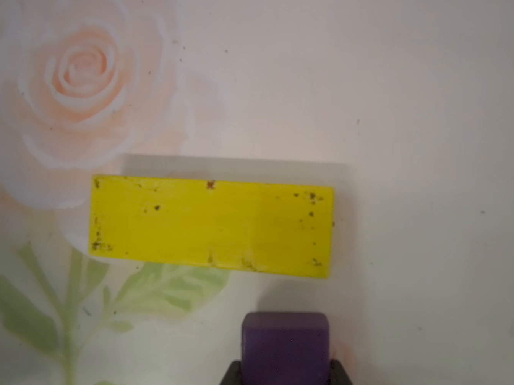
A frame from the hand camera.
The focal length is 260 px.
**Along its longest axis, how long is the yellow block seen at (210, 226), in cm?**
It's about 8.8 cm long.

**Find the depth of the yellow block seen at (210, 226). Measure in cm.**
Somewhere near 8.9 cm.

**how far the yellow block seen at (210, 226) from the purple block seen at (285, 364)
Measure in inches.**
Around 2.0 in.

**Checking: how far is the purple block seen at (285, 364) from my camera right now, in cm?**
The camera is 8.5 cm from the purple block seen at (285, 364).

